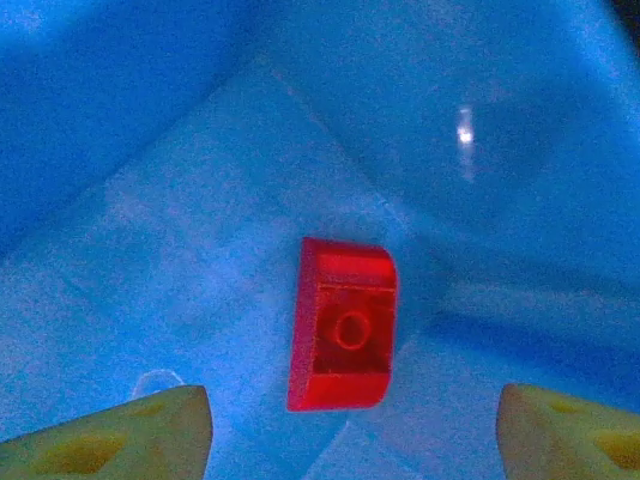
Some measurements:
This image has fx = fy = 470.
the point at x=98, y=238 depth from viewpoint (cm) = 15.1
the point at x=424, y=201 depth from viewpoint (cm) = 16.0
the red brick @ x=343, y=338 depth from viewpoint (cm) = 16.0
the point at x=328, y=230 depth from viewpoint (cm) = 18.0
